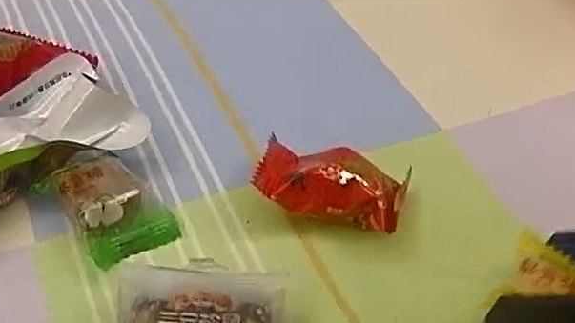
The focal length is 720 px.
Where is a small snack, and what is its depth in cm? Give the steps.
Position in the image: (333, 184)
Opposite edges: (257, 166), (404, 199)
Apparent size = √((404 - 257)² + (199 - 166)²) = 151 px
Actual size ≈ 4.5 cm
Distance = focal length × actual size / apparent size = 720 × 4.5 / 151 = 21.5 cm
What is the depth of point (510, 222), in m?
0.217
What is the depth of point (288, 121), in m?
0.248
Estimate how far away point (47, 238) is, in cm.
21.0
